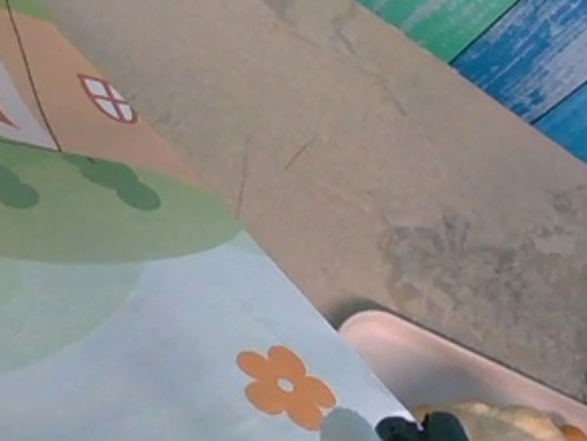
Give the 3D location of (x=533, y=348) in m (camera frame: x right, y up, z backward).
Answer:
(0.160, -0.086, -0.515)

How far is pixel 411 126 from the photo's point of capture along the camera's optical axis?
0.549m

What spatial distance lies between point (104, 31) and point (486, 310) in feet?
0.940

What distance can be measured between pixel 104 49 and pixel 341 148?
153 millimetres

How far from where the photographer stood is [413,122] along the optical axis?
0.553 meters

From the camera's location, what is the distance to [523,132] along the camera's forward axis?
621 mm

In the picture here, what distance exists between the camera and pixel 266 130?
47.6 cm

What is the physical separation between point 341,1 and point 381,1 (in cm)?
4.6

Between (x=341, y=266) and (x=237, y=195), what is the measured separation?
0.236 feet

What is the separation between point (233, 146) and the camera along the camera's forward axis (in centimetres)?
45.8

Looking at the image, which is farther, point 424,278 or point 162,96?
point 424,278

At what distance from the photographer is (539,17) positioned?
1.907 feet

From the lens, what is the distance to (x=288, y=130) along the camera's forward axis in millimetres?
486

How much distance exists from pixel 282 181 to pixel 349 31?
154 mm

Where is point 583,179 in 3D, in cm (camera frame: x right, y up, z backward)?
(24.4, 3.5, -63.9)

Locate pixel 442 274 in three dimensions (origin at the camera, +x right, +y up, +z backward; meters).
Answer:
(0.095, -0.034, -0.501)

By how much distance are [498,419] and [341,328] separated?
0.317 feet

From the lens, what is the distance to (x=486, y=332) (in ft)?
1.635

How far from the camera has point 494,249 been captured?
21.16 inches
